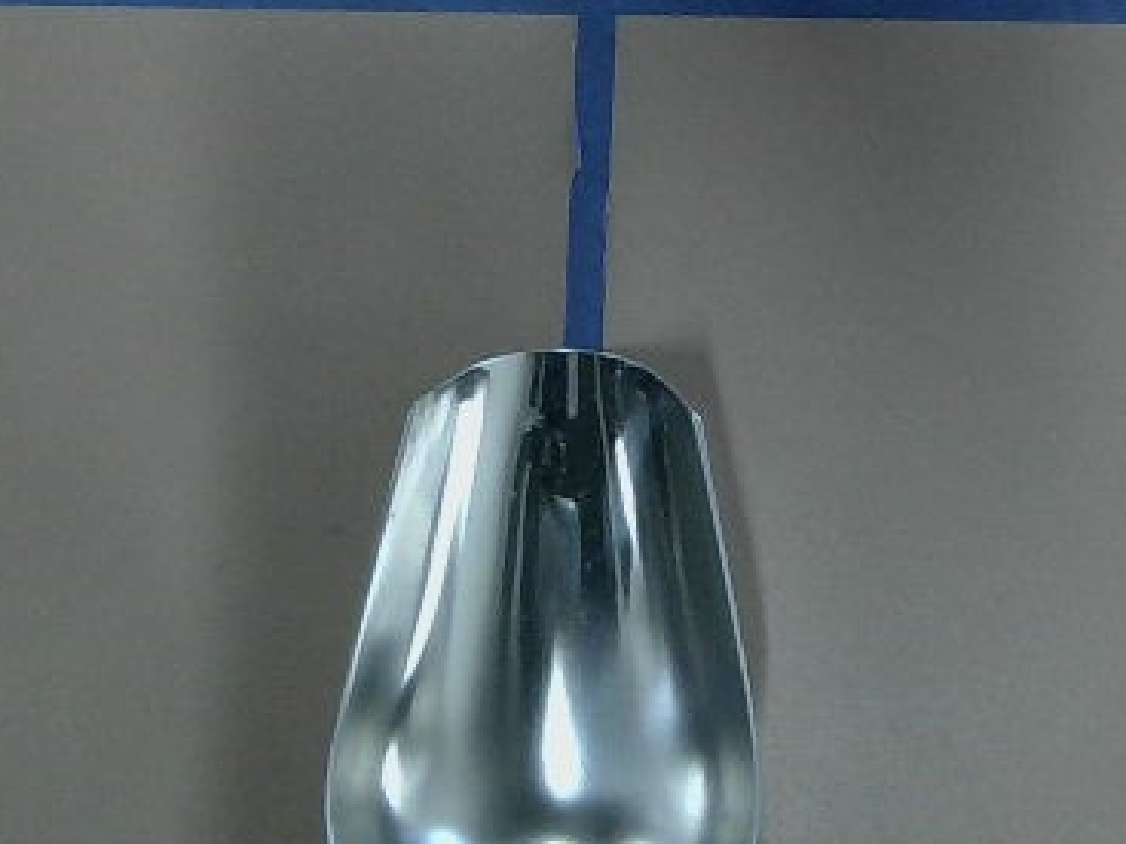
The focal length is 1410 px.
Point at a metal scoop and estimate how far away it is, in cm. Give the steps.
Position in the image: (543, 753)
Endpoints: (353, 666), (741, 666)
Size in the image = 741 − 353 = 388 px
Physical size ≈ 9.2 cm
Depth = focal length × physical size ÷ size in the image = 1410 × 9.2 ÷ 388 = 33.4 cm
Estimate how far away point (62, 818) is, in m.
0.373
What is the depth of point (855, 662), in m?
0.352
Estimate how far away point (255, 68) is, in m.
0.369
